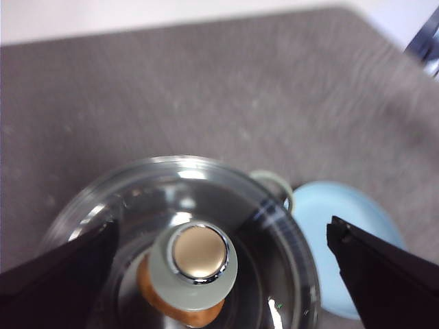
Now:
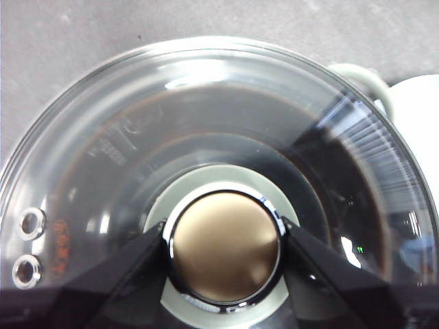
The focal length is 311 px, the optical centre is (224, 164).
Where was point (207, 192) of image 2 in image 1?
[191, 225]
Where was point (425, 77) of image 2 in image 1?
[318, 184]
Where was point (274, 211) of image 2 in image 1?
[223, 236]
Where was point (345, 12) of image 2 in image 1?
[265, 139]
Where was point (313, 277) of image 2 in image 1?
on the gripper
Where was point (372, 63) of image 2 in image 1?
[284, 173]
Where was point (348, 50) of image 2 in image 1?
[268, 163]
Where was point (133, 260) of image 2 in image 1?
on the gripper
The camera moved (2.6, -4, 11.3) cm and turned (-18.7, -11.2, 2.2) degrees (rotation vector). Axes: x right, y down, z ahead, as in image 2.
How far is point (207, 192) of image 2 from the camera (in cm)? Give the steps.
In image 1: (191, 225)
Lens distortion: small
Corrected for the turn = (191, 225) rotated by (18.7, 11.2, -2.2) degrees = (253, 122)
Shift in y = 122 - 192 = -70 px
Pixels from centre = 122 - 164 = -42 px
Depth = (focal length * move down - pixels from centre * move ahead) / shift = (311 * (-4) - (-42) * 11.3) / (-70) = (-1244 - (-474.6)) / (-70) = -769.4 / (-70) = 11.0 cm
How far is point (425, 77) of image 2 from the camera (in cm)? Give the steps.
In image 1: (318, 184)
Lens distortion: small
Corrected for the turn = (318, 184) rotated by (18.7, 11.2, -2.2) degrees = (394, 72)
Shift in x = 394 - 425 = -31 px
Pixels from centre = 394 - 224 = 170 px
Depth = (focal length * move right - pixels from centre * move ahead) / shift = (311 * 2.6 - 170 * 11.3) / (-31) = (808.6 - 1921) / (-31) = -1112.4 / (-31) = 35.9 cm
